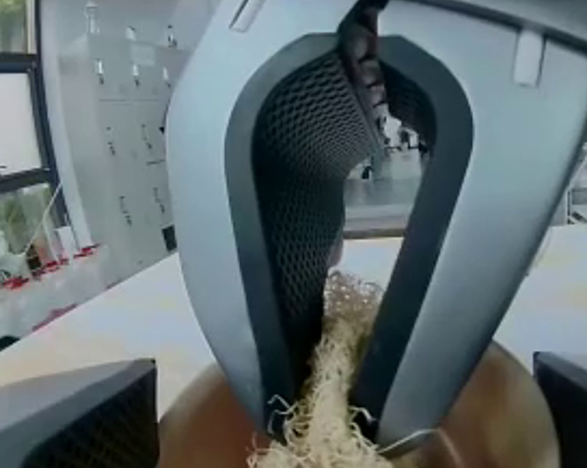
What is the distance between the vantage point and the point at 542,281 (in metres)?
0.198

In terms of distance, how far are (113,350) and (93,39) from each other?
234.9 centimetres

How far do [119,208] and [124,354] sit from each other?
2105 mm

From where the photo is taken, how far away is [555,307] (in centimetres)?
16.8

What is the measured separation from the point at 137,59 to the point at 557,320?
8.831ft

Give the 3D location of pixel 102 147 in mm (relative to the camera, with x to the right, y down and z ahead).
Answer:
(-1228, -522, 1954)

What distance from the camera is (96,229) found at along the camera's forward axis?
2.247m

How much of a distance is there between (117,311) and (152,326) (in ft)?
0.241

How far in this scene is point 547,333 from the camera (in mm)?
151

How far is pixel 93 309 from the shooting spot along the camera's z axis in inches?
13.71

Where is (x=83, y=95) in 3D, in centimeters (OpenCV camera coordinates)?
(-141.4, -86.5, 192.0)

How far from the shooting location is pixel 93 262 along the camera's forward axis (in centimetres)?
211.6

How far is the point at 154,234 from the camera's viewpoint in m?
2.312

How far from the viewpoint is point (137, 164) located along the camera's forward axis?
2179 mm

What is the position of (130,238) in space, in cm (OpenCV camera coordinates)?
(-109.3, 3.9, 214.9)

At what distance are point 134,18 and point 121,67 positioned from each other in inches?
38.49

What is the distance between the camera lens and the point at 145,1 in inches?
102.25
